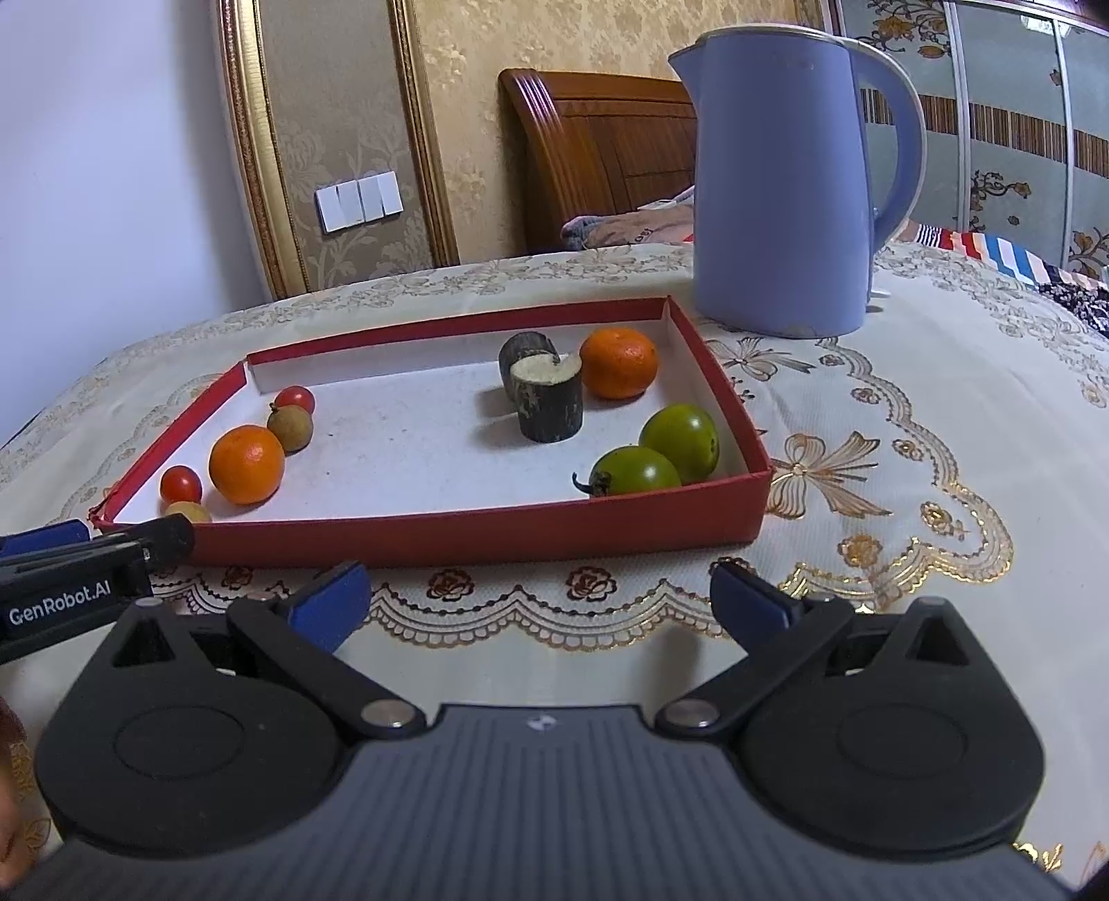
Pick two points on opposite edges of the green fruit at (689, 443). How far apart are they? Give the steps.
Actual size ~ 3.4 cm
Edge pixels: (655, 413), (715, 467)
Size in pixels = sqrt((715 - 655)**2 + (467 - 413)**2) = 81 px
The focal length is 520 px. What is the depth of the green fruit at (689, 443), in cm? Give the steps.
Depth = focal length * actual size / size in pixels = 520 * 3.4 / 81 = 21.8 cm
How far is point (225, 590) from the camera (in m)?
0.197
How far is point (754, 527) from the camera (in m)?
0.183
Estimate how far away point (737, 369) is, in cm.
30.4
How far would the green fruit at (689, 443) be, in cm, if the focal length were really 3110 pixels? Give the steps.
Depth = focal length * actual size / size in pixels = 3110 * 3.4 / 81 = 130.5 cm
